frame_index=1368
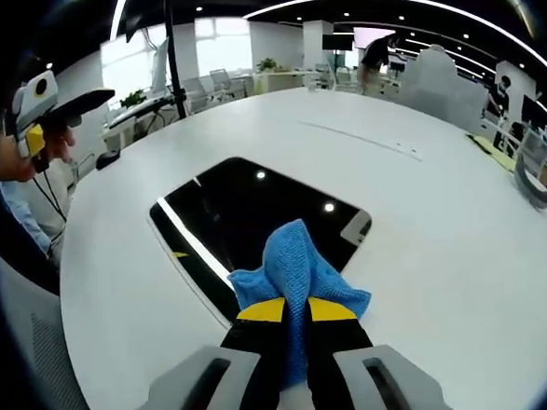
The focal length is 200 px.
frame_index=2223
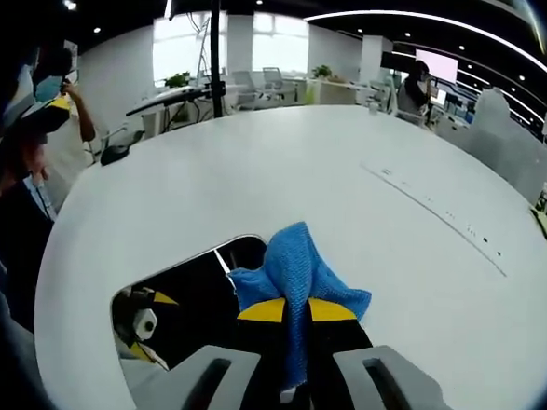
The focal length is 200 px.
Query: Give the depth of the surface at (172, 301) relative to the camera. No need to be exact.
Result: 12cm
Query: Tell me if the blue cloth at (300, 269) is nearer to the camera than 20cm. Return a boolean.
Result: True
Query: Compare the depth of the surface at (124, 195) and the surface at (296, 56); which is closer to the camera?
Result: The surface at (124, 195)
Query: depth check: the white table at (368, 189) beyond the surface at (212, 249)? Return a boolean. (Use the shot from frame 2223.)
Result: True
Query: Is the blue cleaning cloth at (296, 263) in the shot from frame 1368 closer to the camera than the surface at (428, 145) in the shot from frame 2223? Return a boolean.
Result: True
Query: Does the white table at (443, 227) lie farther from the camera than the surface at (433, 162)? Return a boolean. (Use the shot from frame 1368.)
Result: False
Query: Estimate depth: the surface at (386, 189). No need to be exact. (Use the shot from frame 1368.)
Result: 22cm
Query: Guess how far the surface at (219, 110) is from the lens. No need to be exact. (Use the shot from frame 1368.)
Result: 65cm
